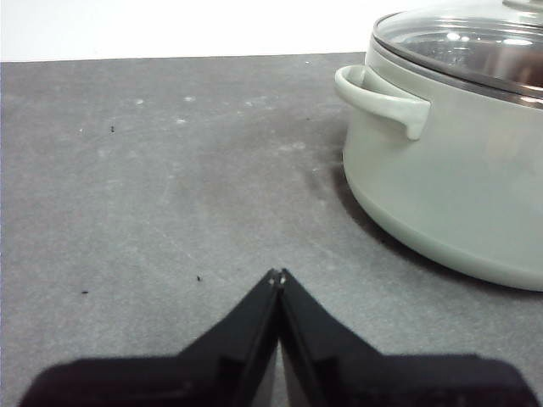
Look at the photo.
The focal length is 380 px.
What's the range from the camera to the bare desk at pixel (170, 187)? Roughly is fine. 35 cm
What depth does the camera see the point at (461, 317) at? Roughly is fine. 25 cm
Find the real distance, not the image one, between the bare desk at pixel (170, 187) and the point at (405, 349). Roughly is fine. 24 cm
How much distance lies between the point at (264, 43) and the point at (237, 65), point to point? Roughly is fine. 9 cm
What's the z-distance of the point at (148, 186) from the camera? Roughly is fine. 35 cm
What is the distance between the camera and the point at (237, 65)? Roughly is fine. 66 cm
